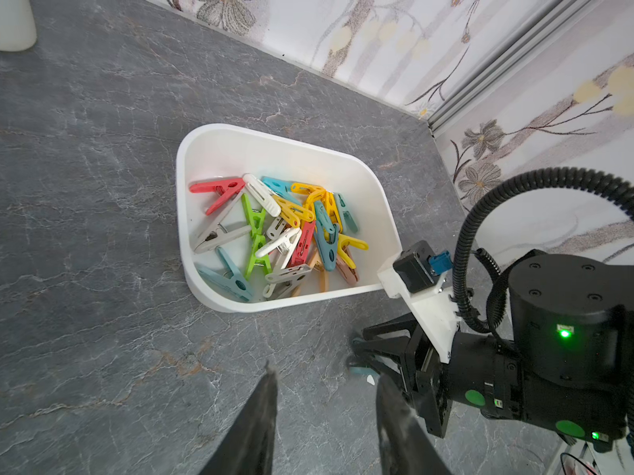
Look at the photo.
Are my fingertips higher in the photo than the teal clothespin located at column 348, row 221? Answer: No.
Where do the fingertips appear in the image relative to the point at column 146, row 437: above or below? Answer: Above.
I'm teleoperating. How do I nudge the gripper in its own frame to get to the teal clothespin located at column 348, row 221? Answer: Right: 0.035 m; down: 0.066 m; forward: 0.281 m.
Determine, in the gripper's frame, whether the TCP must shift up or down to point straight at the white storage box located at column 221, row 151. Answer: Up.
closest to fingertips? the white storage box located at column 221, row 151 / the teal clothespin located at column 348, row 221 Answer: The white storage box.
